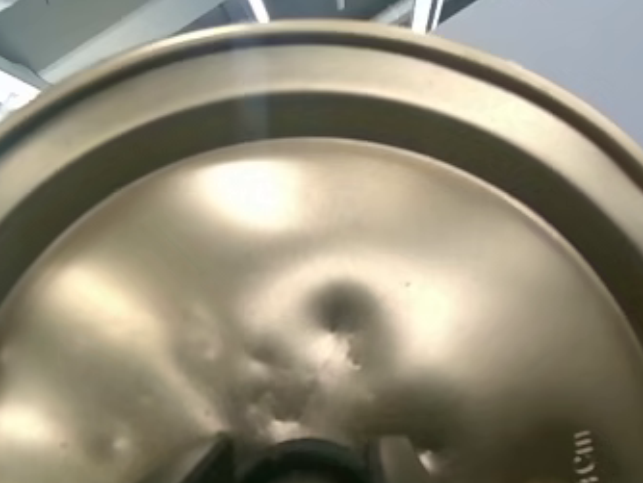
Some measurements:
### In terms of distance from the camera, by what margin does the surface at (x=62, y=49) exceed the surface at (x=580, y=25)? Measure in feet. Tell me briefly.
7.9 feet farther.

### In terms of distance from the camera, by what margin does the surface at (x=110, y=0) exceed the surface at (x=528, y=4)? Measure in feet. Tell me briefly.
7.4 feet farther.

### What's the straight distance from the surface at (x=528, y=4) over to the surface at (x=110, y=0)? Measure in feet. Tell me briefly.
Estimated: 8.2 feet.

